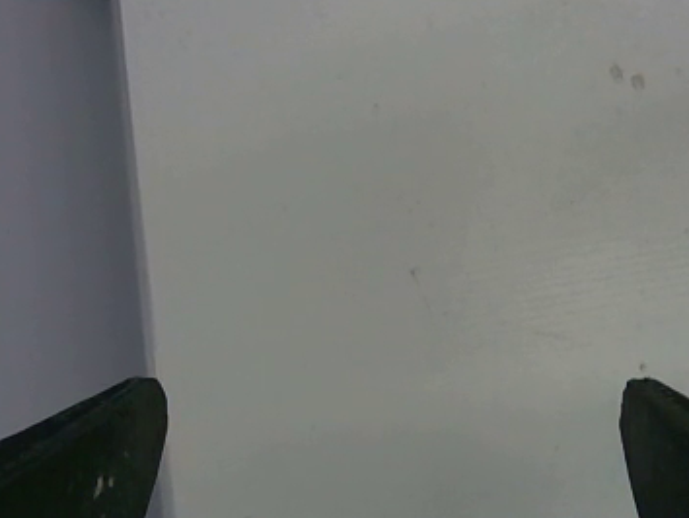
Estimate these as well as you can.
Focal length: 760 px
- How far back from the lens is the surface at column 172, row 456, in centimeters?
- Approx. 46.5 cm.
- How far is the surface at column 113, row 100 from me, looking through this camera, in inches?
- Approx. 20.9 in.
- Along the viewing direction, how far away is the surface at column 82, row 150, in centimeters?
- Approx. 51.4 cm.
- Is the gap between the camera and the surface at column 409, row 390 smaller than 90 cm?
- Yes.
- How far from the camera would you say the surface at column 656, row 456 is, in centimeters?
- Approx. 12.2 cm.
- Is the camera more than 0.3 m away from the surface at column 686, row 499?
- No.
